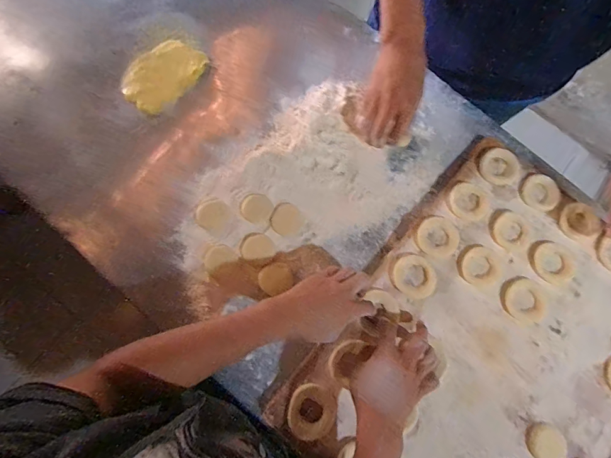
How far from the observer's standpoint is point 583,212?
1.978 feet

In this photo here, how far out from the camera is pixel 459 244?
22.83 inches

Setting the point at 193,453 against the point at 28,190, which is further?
the point at 28,190

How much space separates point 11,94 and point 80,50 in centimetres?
13.5

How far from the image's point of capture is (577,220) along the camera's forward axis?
1.962 ft

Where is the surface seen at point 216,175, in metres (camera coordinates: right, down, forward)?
(-0.144, -0.086, 0.584)

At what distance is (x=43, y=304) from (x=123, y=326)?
0.113 metres

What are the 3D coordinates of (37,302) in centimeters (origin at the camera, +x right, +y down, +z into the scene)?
(-38.0, 10.5, 51.3)

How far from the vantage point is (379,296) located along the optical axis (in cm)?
55.3

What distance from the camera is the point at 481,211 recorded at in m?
0.598

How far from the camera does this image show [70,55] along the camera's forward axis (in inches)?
24.98

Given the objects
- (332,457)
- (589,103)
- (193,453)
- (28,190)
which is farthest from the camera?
(589,103)

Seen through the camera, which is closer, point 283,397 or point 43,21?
point 283,397

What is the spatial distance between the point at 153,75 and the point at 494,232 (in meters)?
0.627

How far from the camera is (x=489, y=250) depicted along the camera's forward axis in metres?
0.579

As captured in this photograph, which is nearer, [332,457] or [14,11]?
[332,457]

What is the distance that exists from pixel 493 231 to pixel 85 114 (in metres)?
0.712

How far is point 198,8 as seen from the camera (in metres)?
0.654

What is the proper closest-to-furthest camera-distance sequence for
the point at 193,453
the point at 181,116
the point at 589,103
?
the point at 193,453 → the point at 181,116 → the point at 589,103

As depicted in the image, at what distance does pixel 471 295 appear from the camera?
562mm

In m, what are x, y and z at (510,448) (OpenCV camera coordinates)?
(0.290, 0.310, 0.510)

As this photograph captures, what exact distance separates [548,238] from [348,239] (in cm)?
32.2

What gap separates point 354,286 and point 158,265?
0.986 ft
